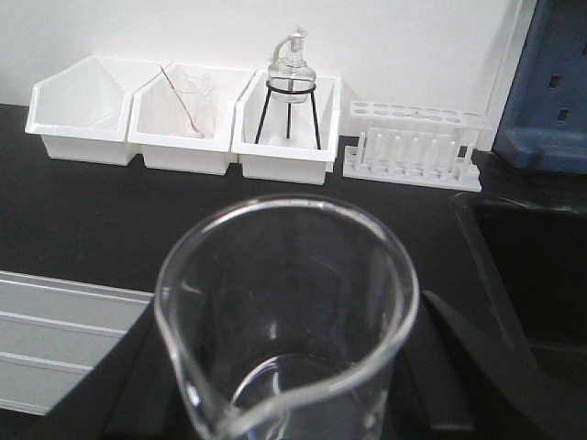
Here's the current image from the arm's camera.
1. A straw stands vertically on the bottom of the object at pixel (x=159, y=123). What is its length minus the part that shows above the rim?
10 centimeters
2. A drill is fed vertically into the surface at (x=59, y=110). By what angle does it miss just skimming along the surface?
9°
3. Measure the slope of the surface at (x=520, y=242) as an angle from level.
86°
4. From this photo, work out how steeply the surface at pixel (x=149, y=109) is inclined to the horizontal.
80°
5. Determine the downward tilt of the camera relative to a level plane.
34°
